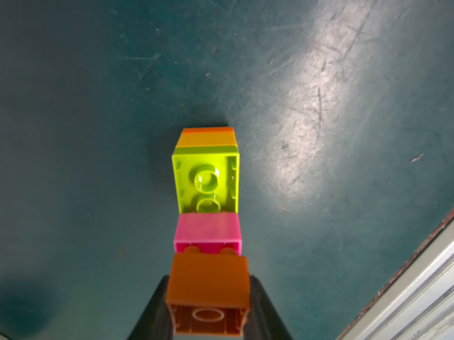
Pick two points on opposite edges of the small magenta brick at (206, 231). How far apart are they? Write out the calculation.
Real size ≈ 3.1 cm
Edges: (175, 231), (240, 233)
Size in pixels = √((240 - 175)² + (233 - 231)²) = 65 px
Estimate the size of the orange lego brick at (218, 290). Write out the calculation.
Real size ≈ 3.2 cm
Edges: (166, 289), (250, 292)
Size in pixels = √((250 - 166)² + (292 - 289)²) = 84 px
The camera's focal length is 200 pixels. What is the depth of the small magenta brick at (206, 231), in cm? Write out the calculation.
Depth = focal length · real size / size in pixels = 200 · 3.1 / 65 = 9.5 cm
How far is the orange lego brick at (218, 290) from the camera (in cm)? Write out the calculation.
Depth = focal length · real size / size in pixels = 200 · 3.2 / 84 = 7.6 cm
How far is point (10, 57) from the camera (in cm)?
11.2
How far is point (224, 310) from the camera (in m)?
0.09
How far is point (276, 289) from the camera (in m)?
0.21
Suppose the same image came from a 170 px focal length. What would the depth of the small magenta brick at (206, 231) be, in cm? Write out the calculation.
Depth = focal length · real size / size in pixels = 170 · 3.1 / 65 = 8.1 cm
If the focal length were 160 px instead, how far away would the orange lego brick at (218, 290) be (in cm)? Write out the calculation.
Depth = focal length · real size / size in pixels = 160 · 3.2 / 84 = 6.1 cm
